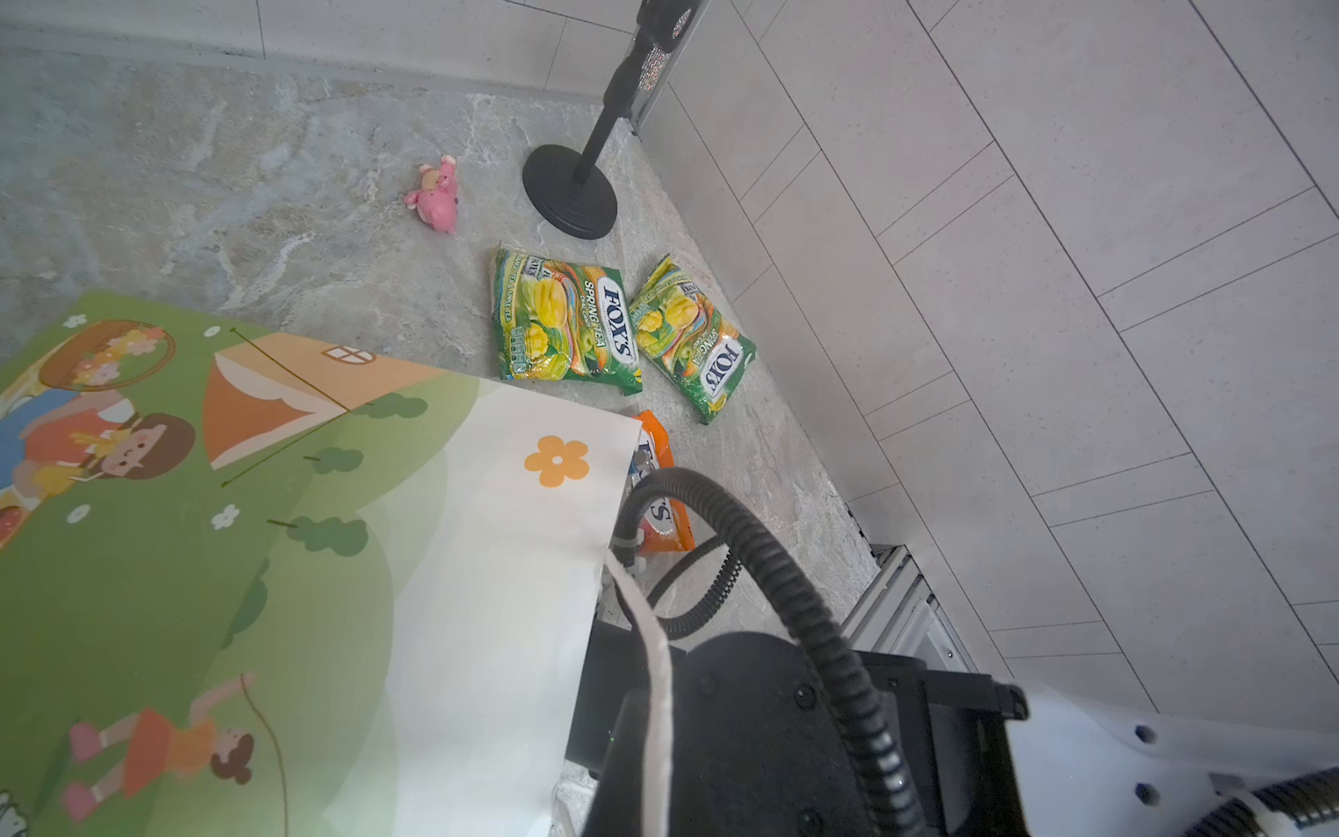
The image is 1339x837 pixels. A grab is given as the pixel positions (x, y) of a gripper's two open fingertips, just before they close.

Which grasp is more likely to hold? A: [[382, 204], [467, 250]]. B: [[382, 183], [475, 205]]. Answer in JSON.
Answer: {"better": "B", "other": "slips"}

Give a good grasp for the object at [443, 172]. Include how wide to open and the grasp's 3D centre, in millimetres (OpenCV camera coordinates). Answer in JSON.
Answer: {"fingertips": [[397, 181], [469, 213]], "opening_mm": 64, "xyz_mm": [-205, -222, 446]}

